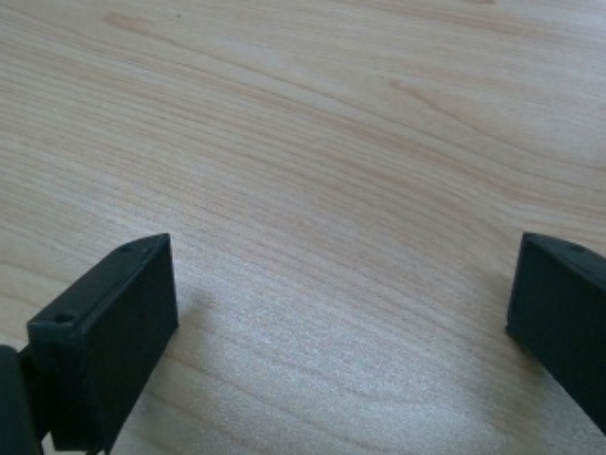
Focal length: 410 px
<question>Let me know the depth of the spot at 21,61.
A: 3.0 in B: 6.0 in</question>
<answer>B: 6.0 in</answer>
<question>distance camera the spot at 133,272
A: 2.8 in B: 1.5 in</question>
<answer>A: 2.8 in</answer>
<question>What depth would a depth sensor at the camera report for the spot at 142,59?
A: 5.9 in B: 9.7 in</question>
<answer>A: 5.9 in</answer>
<question>Estimate the distance between the camera and the spot at 19,95.
A: 10.4 in B: 5.7 in</question>
<answer>B: 5.7 in</answer>
<question>How far is it from the spot at 99,368 over to the spot at 351,69?
A: 4.8 in B: 2.4 in C: 6.8 in D: 3.4 in</question>
<answer>A: 4.8 in</answer>
<question>So how far is the spot at 142,59 from the spot at 19,95?
A: 1.0 in B: 1.7 in C: 0.3 in D: 0.5 in</question>
<answer>B: 1.7 in</answer>
